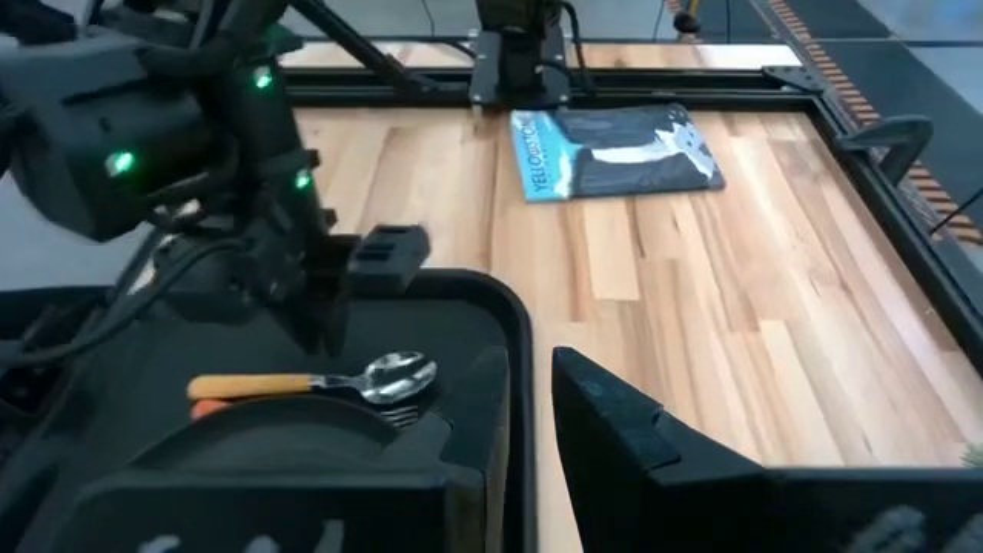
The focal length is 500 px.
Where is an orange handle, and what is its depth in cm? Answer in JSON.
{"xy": [212, 386], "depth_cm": 38.2}
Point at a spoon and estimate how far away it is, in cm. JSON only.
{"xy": [397, 375], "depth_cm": 39.0}
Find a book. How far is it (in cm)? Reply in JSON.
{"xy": [630, 151], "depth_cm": 57.5}
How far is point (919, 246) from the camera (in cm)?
46.4
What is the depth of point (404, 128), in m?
0.624
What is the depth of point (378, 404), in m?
0.377
